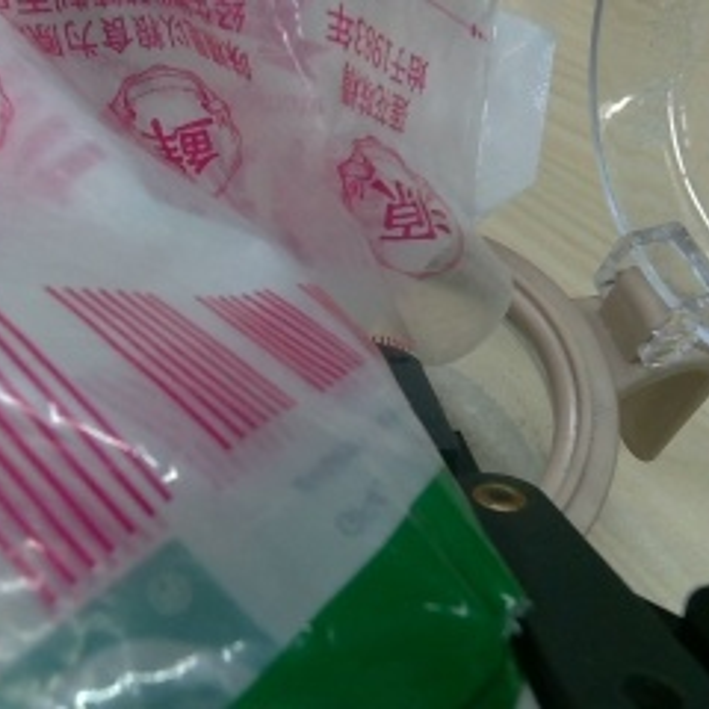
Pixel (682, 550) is 0.0cm above the work surface.
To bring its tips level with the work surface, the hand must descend 9.4cm.
